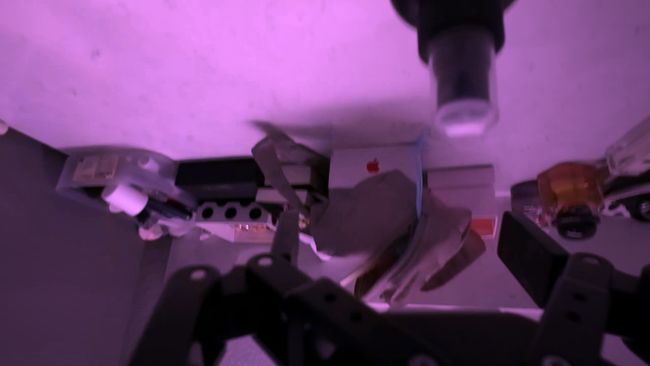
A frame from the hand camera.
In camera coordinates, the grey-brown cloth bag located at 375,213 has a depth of 0.34 meters.
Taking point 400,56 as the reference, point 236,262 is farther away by 0.33 meters.
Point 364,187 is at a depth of 0.36 meters.
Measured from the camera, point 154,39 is 0.26 meters away.
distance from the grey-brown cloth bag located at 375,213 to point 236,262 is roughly 0.33 meters
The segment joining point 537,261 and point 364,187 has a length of 0.23 meters.
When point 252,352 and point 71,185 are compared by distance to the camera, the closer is point 71,185.
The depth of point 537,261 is 0.13 meters.
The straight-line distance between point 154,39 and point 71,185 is 0.28 meters.
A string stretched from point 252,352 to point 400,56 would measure 0.47 meters.
